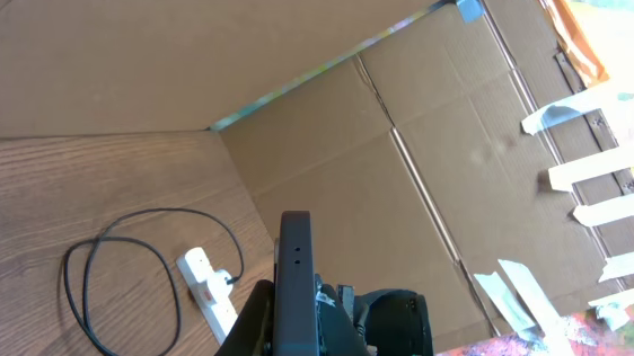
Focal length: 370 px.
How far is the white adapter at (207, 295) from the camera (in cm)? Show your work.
True span ≈ 6.8 cm
Edges: (196, 302), (229, 284)
Span in the image = sqrt((229 - 196)^2 + (302 - 284)^2) = 38 px
Depth = focal length * true span / span in the image = 370 * 6.8 / 38 = 66.2 cm
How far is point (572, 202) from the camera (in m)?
0.86
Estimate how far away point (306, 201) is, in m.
1.02
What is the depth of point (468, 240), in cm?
92.4
